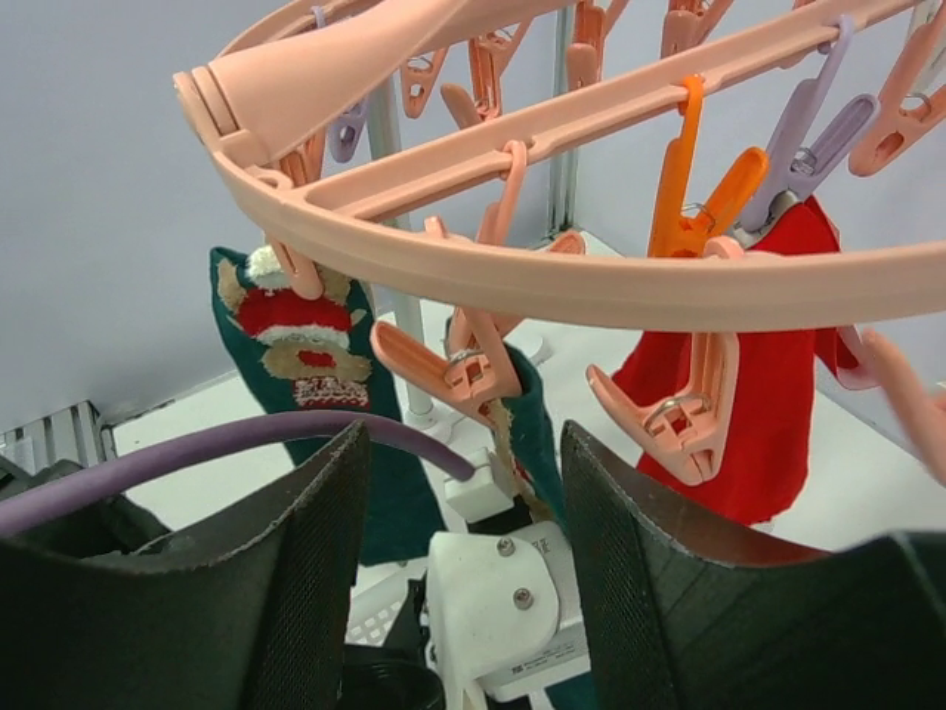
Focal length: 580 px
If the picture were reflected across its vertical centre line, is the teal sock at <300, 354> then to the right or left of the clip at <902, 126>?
right
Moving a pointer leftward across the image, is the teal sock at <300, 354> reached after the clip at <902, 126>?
yes
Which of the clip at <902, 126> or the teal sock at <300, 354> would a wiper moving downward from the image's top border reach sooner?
the clip
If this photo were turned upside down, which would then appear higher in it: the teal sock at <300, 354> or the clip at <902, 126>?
the teal sock
